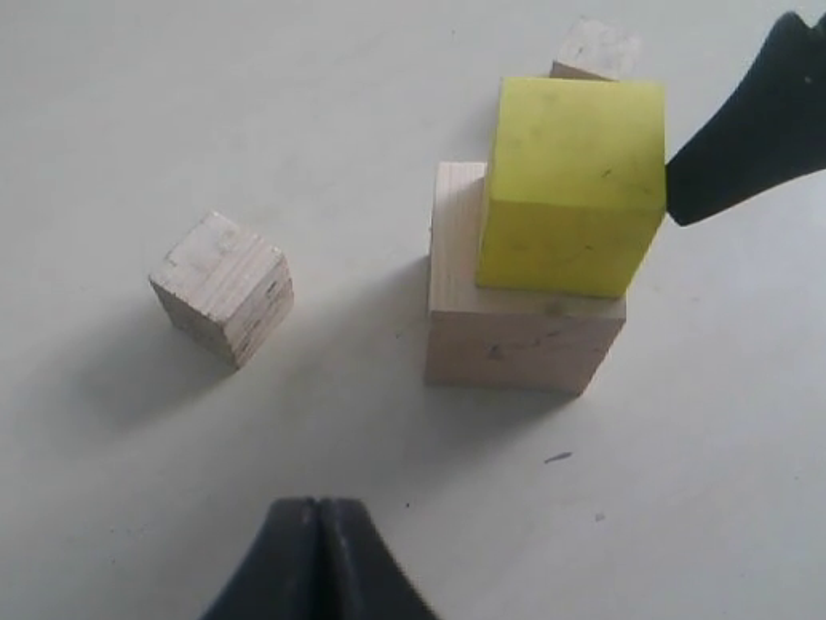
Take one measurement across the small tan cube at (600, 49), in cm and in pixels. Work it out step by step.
Real span ~ 4.2 cm
Edge pixels: (559, 47), (637, 52)
Span in the image = sqrt((637 - 559)**2 + (52 - 47)**2) = 78 px
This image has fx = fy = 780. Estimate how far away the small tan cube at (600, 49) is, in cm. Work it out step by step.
Depth = focal length * real span / span in the image = 780 * 4.2 / 78 = 42.0 cm
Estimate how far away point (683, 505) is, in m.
0.366
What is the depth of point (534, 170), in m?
0.282
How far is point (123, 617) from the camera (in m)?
0.365
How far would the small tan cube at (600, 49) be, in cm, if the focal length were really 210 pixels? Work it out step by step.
Depth = focal length * real span / span in the image = 210 * 4.2 / 78 = 11.3 cm
